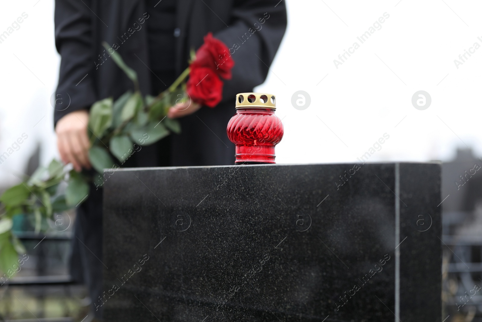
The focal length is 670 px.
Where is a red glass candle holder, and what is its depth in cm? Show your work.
Position in the image: (255, 128)
Endpoints: (254, 164), (256, 92)
Size in pixels = sqrt((256 - 254)^2 + (164 - 92)^2) = 72 px
Real size ≈ 11.8 cm
Distance = focal length * real size / size in pixels = 670 * 11.8 / 72 = 109.8 cm
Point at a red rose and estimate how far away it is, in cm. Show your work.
Position in the image: (214, 57)
Endpoints: (203, 44), (231, 76)
Size in pixels = sqrt((231 - 203)^2 + (76 - 44)^2) = 43 px
Real size ≈ 9.1 cm
Distance = focal length * real size / size in pixels = 670 * 9.1 / 43 = 141.8 cm
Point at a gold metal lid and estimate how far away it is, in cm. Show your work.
Position in the image: (256, 101)
Endpoints: (236, 100), (276, 101)
Size in pixels = sqrt((276 - 236)^2 + (101 - 100)^2) = 40 px
Real size ≈ 6.6 cm
Distance = focal length * real size / size in pixels = 670 * 6.6 / 40 = 110.5 cm
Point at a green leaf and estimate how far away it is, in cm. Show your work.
Position in the image: (121, 63)
Endpoints: (102, 42), (137, 81)
Size in pixels = sqrt((137 - 102)^2 + (81 - 42)^2) = 52 px
Real size ≈ 11.9 cm
Distance = focal length * real size / size in pixels = 670 * 11.9 / 52 = 153.3 cm
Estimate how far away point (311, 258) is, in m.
0.994
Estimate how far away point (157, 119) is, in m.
1.534
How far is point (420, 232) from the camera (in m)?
0.946
